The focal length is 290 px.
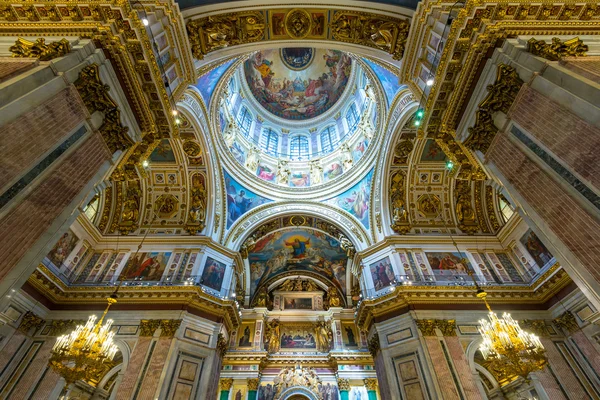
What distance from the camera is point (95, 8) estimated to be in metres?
5.72

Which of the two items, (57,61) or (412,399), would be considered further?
(412,399)

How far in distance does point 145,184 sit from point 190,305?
21.4 feet

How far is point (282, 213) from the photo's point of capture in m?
16.1

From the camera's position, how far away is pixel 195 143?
44.0 ft

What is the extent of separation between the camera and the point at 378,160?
14789 mm

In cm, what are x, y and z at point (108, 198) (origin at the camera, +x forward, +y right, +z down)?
(1352, -907, -7)

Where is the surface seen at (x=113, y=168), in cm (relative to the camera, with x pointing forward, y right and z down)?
(647, -422, -71)

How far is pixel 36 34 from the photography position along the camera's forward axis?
5.75 meters

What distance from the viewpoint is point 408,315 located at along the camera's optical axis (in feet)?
34.7

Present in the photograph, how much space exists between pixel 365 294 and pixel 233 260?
21.2 feet

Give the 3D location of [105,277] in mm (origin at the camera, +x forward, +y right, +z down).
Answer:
(12008, -8176, 3258)

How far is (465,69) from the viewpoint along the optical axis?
6.12 meters

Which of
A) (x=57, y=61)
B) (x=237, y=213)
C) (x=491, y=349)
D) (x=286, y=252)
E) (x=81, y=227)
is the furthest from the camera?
(x=286, y=252)

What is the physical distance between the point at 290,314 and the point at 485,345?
12190mm

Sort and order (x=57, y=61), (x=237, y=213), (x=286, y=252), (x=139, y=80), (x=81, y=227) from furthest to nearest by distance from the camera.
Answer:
(x=286, y=252)
(x=237, y=213)
(x=81, y=227)
(x=139, y=80)
(x=57, y=61)

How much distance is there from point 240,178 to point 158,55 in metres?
9.80

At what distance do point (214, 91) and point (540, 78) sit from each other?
1284 centimetres

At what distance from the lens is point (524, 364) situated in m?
6.84

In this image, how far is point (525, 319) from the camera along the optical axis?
10609 millimetres

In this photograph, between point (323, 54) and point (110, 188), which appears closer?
point (110, 188)

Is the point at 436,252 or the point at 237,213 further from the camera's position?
the point at 237,213

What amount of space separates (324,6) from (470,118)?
193 inches
